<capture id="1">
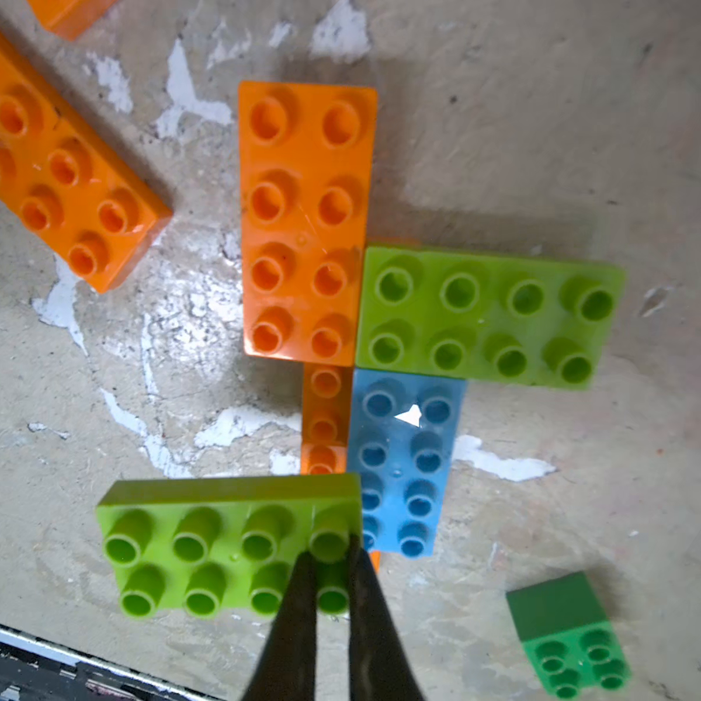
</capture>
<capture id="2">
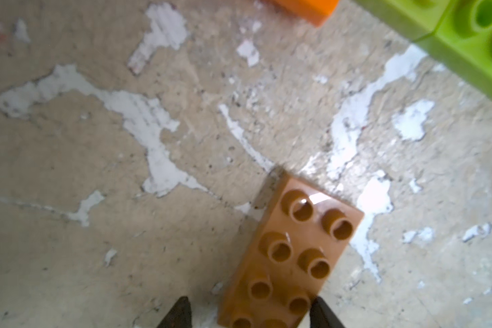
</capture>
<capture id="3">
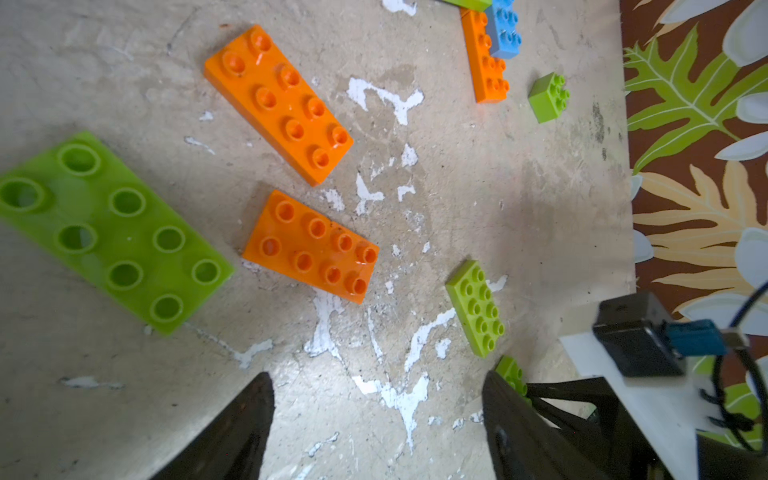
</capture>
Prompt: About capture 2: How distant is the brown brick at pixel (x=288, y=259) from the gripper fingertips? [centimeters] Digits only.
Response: 3.0

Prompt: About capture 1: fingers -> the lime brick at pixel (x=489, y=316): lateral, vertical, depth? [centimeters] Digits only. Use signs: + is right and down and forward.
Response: [4.1, -5.0, 3.2]

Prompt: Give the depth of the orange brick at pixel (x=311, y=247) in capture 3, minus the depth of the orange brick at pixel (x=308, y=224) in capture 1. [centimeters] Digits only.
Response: 3.1

